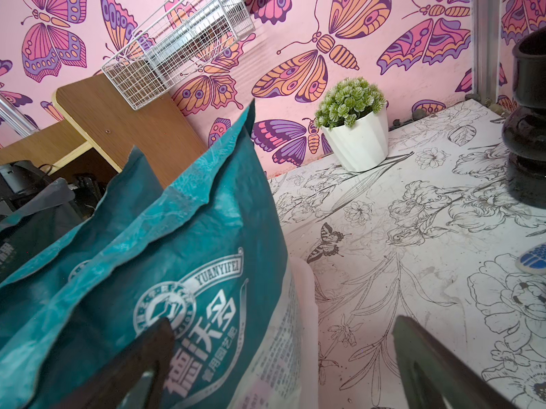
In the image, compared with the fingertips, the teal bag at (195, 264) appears higher.
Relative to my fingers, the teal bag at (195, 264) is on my left.
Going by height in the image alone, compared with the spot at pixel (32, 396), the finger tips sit higher.
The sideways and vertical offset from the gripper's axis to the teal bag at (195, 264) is 0.038 metres left and 0.022 metres up.
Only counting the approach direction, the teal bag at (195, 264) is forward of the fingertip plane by 0.013 metres.
